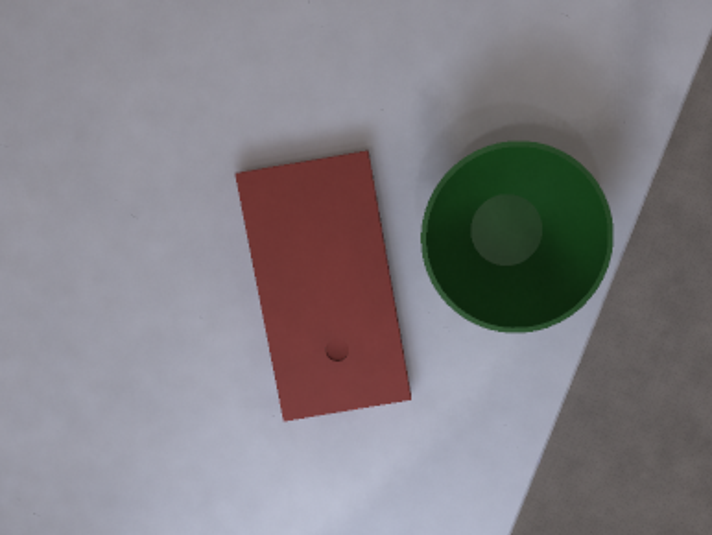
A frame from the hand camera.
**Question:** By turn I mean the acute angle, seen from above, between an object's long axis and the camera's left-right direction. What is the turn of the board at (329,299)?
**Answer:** 80 deg

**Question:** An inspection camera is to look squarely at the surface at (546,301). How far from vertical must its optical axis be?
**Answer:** 62 deg

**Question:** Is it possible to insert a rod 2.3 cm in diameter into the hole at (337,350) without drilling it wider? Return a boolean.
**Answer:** false

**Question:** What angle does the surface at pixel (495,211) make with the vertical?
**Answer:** 89 deg

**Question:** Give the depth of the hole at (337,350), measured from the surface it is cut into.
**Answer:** 0.4 cm

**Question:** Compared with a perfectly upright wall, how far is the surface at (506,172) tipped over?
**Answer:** 33 deg

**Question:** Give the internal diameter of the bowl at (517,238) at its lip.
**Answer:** 9.2 cm

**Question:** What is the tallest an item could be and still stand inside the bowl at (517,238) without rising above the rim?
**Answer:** 4.4 cm

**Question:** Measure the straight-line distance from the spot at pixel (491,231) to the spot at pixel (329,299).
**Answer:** 9.7 cm

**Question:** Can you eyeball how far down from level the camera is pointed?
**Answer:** 82 deg

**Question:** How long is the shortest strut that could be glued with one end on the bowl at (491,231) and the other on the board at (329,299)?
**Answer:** 3.3 cm

